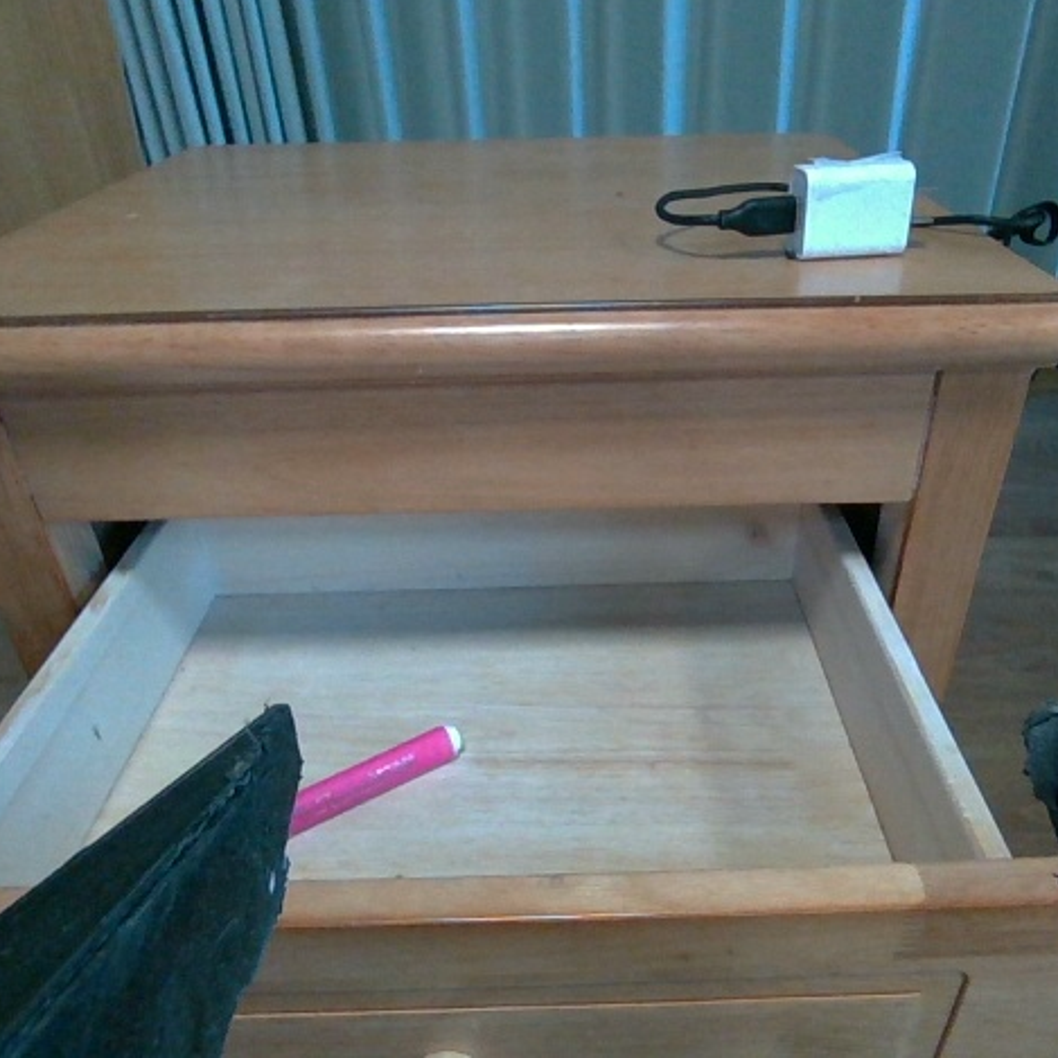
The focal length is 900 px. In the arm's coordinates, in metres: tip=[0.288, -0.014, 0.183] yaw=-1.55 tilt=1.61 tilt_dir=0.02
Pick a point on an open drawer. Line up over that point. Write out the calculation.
Open drawer: at (535, 896)
Where the gripper would land: below the picture
Gap right in the picture ≈ -0.024 m
Gap up in the picture ≈ 0.081 m
Picture right, in the arm's axes = (cos(yaw), sin(yaw)) = (cos(-1.55), sin(-1.55)) = (0.021, -1.000)
Picture up, in the arm's axes = (-sin(yaw), cos(yaw)) = (1.000, 0.021)
Move = gap right × picture right + gap up × picture up = -0.024 × (0.021, -1.000) + 0.081 × (1.000, 0.021) = (0.080, 0.026) m
New position = tip + move = (0.288, -0.014) + (0.080, 0.026) = (0.368, 0.012) m
Distance to move = √(0.080² + 0.026²) = 0.084 m
Lined up before moving (within 0.02 m)? 0.084 ≥ 0.02, so no
